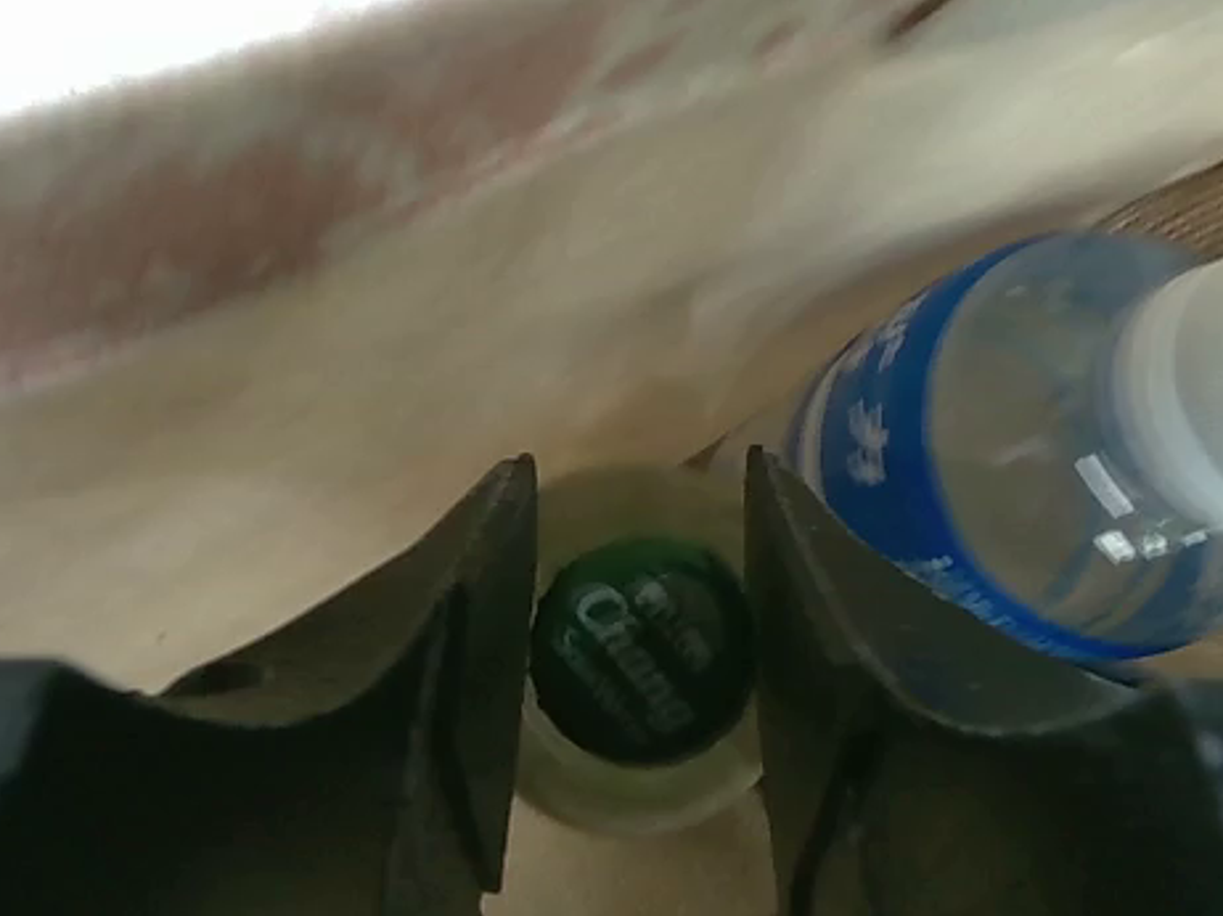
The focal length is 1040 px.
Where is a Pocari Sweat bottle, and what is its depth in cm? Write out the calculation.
Location: (1097, 435)
Edge pixels: (1094, 235), (1115, 658)
Size in the image = sqrt((1115 - 1094)^2 + (658 - 235)^2) = 424 px
Physical size: about 5.5 cm
Distance from the camera = focal length * physical size / size in the image = 1040 * 5.5 / 424 = 13.5 cm
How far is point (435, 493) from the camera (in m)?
0.182
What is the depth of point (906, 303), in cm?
15.5
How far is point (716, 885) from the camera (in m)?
0.269
